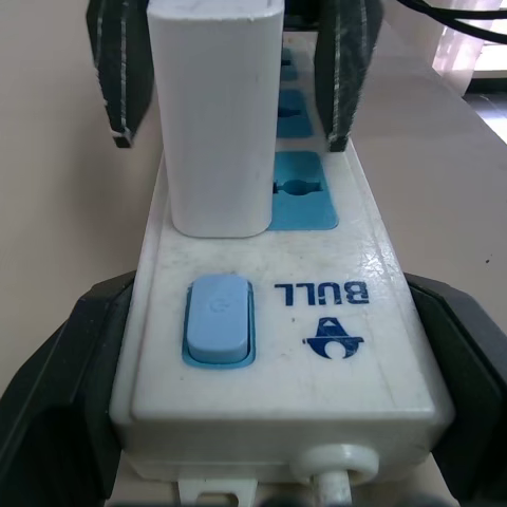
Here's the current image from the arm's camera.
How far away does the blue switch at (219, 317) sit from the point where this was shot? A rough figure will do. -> Close to 8 centimetres.
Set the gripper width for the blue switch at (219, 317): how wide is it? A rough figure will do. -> I'd say 1 centimetre.
